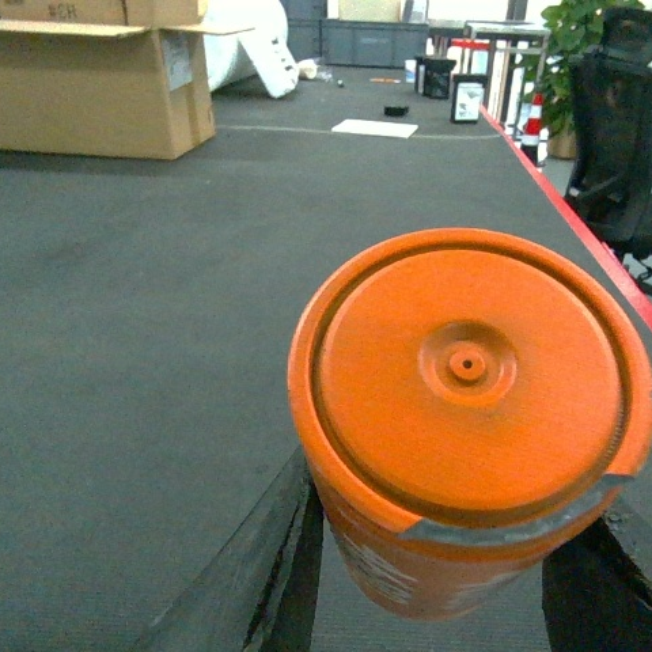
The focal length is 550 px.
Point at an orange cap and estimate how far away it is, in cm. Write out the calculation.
Pixel: (470, 379)
Opposite edges: (289, 385), (649, 370)
Size in pixels = sqrt((649 - 289)**2 + (385 - 370)**2) = 360 px
Physical size ~ 4.3 cm
Depth = focal length * physical size / size in pixels = 550 * 4.3 / 360 = 6.6 cm
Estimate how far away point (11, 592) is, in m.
0.332
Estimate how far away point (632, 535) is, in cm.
7.4
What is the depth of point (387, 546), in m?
0.067
